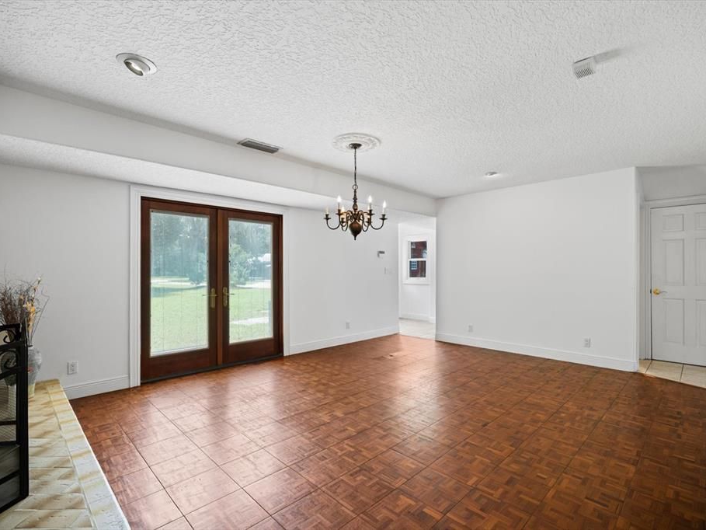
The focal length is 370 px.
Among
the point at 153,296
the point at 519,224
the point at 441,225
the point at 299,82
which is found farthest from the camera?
the point at 441,225

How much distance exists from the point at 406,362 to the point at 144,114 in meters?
4.08

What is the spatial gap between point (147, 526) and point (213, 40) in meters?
2.56

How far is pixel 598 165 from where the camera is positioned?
4470 mm

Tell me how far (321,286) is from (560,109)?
13.4ft

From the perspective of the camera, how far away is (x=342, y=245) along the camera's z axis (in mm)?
6323

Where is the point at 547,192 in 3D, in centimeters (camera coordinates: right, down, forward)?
(278, -104, 525)

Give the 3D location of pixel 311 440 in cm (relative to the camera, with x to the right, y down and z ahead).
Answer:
(-31, 131, 277)

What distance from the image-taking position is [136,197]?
13.4 feet

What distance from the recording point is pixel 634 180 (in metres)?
4.48

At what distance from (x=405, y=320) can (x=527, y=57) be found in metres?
7.34

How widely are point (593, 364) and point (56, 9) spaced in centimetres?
602

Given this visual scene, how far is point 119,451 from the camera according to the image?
2637 mm

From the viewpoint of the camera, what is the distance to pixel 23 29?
1.96 meters

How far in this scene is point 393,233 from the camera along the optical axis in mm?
7259

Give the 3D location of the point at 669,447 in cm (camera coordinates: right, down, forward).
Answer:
(226, 130, 260)

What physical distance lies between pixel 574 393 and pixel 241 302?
4.13 m

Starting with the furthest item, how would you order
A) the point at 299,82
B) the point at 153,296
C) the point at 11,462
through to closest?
the point at 153,296, the point at 299,82, the point at 11,462

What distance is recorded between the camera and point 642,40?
202cm

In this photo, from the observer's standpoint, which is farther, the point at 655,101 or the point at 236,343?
the point at 236,343

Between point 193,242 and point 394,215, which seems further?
point 394,215

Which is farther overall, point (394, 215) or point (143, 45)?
point (394, 215)

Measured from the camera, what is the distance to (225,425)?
3062mm
